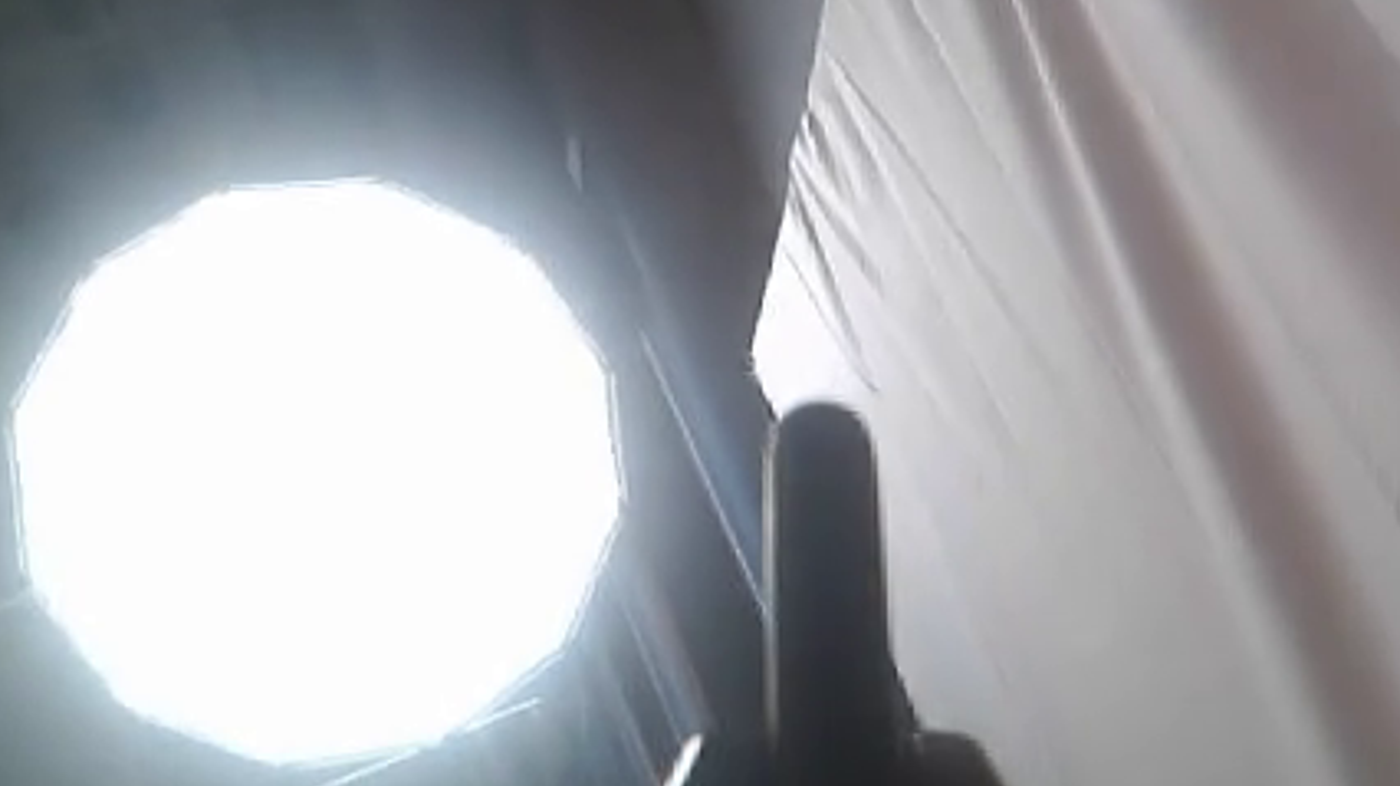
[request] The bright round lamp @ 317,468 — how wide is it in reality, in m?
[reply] approx. 0.866 m
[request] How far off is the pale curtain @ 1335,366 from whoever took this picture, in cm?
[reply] approx. 83.3 cm
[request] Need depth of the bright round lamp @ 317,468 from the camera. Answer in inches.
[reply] approx. 99.8 in
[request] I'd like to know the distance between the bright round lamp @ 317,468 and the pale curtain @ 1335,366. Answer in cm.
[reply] approx. 199.4 cm
